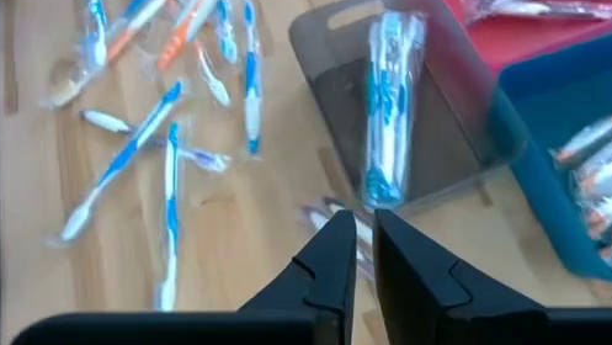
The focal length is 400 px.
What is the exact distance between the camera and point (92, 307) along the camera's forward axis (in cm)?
36.8

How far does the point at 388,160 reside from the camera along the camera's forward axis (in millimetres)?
321

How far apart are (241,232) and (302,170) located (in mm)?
80

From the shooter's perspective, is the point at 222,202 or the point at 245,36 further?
the point at 245,36

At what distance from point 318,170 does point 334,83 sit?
99mm

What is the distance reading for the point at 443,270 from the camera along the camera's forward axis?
6.9 cm

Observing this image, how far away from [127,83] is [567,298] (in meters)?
0.48

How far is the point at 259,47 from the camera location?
1.471 feet

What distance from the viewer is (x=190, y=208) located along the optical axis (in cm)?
38.9

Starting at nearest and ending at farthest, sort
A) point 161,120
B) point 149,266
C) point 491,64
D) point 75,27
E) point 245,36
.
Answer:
point 491,64
point 149,266
point 161,120
point 245,36
point 75,27

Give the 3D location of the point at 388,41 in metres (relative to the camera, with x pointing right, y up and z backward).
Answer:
(0.076, 0.121, -0.361)

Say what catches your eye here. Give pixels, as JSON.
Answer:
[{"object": "clear grey tray", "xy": [435, 128]}]

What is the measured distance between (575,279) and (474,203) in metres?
0.10

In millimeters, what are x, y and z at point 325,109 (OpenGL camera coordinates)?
(21, 65, -408)

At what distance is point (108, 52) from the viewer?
0.46m

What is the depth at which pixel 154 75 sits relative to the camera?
1.490ft

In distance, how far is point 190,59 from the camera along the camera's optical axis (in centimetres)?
45.4

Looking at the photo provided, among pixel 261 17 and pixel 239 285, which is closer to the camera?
pixel 239 285
